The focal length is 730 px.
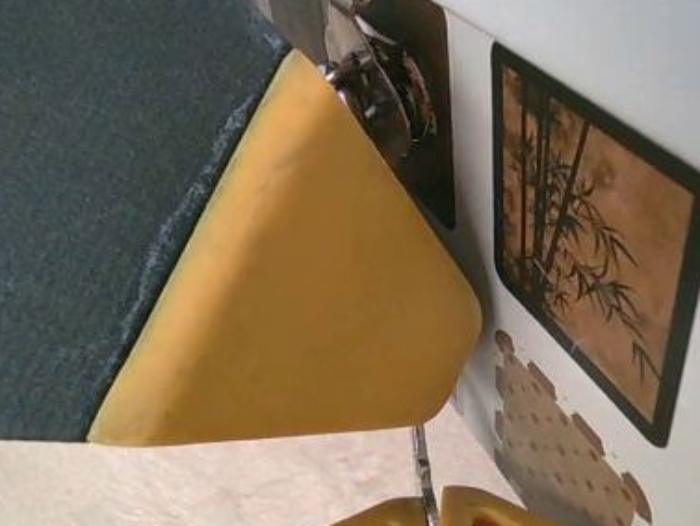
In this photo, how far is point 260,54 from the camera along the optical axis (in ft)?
0.21

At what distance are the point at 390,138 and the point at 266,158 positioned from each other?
0.02 m

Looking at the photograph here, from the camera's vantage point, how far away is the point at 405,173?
0.09 meters

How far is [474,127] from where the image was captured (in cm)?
7.0

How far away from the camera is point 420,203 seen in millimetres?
94

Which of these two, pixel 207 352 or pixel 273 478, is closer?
pixel 207 352

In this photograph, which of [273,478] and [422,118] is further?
[273,478]

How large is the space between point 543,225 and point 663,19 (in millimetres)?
27

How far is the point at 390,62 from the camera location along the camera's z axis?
7.9 cm

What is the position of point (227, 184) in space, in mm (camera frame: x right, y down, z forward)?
(-10, -7, 63)

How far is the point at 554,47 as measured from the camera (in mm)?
51

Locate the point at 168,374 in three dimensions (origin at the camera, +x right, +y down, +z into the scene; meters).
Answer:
(-0.015, 0.009, 0.064)

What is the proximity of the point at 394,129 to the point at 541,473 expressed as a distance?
0.05m

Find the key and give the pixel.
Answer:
(424, 474)

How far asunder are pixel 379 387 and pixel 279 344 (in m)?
0.01

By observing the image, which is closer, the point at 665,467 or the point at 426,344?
the point at 665,467

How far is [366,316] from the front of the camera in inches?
2.89

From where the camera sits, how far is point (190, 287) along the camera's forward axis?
6.3cm
